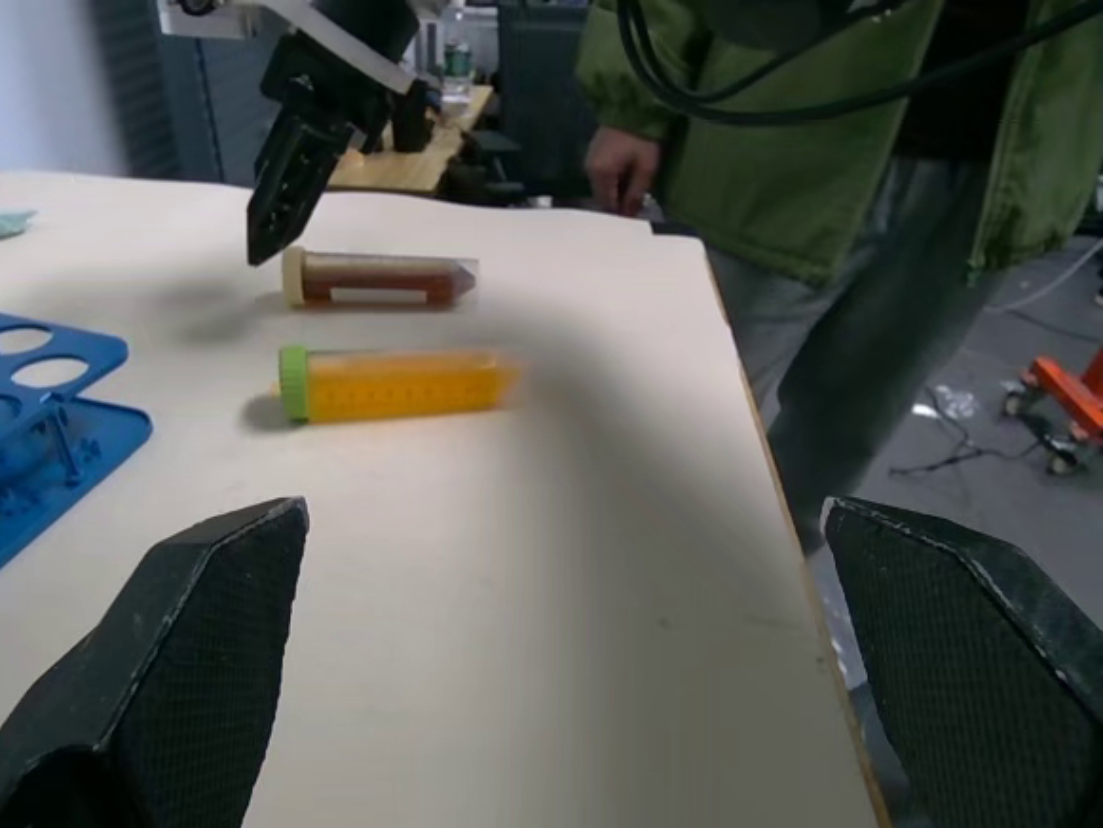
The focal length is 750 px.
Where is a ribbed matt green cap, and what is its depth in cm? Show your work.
Location: (295, 359)
Endpoints: (294, 346), (294, 420)
Size in the image = 420 - 346 = 74 px
Actual size ≈ 3.3 cm
Depth = focal length × actual size / size in the image = 750 × 3.3 / 74 = 33.4 cm
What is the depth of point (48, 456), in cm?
29.9
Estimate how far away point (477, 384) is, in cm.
35.2
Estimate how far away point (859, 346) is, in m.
0.815
